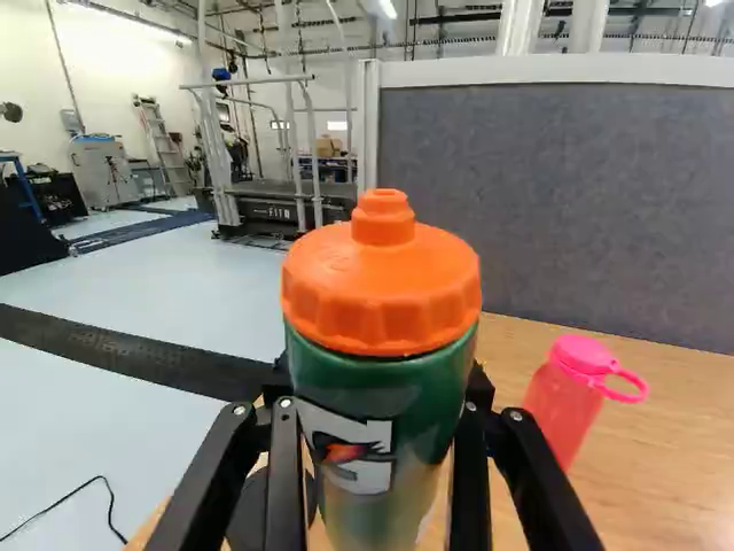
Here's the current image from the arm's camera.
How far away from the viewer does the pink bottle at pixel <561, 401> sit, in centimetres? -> Estimated at 27.6 centimetres.
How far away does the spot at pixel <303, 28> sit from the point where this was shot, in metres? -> It's about 4.784 metres away.
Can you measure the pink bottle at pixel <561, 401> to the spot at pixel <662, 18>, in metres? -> Roughly 6.336 metres.
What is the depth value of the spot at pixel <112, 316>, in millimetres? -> Roughly 1890 millimetres from the viewpoint.
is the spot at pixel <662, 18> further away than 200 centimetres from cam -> yep
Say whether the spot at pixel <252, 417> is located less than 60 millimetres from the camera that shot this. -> nope
